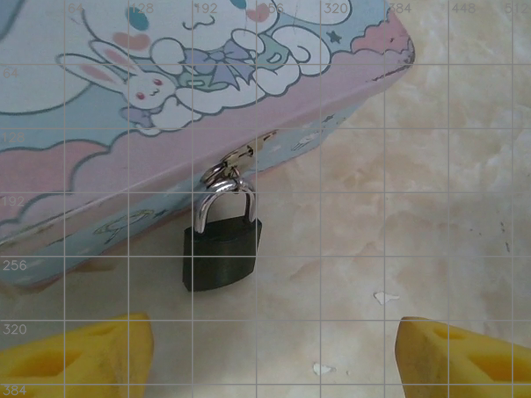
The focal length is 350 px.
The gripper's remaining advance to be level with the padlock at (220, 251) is 0.045 m.
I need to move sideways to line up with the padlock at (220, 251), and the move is 0.021 m left.
